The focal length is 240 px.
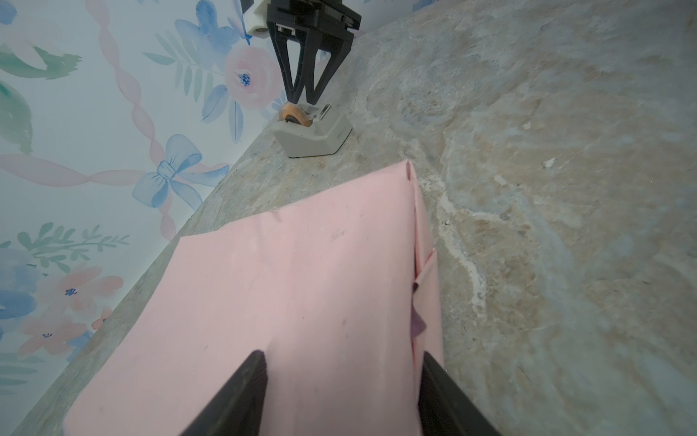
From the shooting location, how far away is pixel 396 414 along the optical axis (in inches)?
2.69

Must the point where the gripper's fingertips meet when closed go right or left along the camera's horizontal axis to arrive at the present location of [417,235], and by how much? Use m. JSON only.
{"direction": "right", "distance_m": 0.031}

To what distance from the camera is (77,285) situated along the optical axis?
1.358 ft

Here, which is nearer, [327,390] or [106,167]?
[327,390]

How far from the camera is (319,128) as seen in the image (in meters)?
0.313

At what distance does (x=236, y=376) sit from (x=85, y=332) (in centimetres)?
55.9

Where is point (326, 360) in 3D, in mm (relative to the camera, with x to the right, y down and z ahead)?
(-6, 43, 83)

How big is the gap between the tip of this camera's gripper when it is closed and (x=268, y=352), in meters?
0.031

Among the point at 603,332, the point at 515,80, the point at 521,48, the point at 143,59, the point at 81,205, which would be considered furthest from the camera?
the point at 143,59

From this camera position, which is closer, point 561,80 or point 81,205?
point 561,80

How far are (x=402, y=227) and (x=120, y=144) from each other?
550 mm

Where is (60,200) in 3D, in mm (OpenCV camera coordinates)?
(-453, -35, 390)

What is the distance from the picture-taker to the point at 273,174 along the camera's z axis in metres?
0.393

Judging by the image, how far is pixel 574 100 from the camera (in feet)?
0.612

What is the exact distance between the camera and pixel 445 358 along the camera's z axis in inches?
5.37

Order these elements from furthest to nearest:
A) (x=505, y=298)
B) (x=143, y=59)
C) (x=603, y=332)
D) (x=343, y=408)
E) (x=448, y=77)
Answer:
(x=143, y=59), (x=448, y=77), (x=505, y=298), (x=603, y=332), (x=343, y=408)

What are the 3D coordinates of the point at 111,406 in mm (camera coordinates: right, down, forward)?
(-125, 93, 132)

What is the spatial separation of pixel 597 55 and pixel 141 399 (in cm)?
38.3

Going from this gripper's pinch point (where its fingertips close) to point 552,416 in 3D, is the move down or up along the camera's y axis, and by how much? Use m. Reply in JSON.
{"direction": "down", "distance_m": 0.027}

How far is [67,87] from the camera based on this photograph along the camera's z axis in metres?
0.382

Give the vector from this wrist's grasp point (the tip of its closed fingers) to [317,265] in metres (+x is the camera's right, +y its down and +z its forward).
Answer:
(-0.011, -0.033, 0.016)

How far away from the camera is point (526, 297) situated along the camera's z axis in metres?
0.133

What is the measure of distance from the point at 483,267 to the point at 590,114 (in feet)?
0.439

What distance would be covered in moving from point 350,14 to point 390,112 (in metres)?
0.110

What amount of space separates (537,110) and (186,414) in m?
0.295

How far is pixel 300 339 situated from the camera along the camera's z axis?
0.095 m

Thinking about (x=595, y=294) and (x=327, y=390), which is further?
(x=595, y=294)
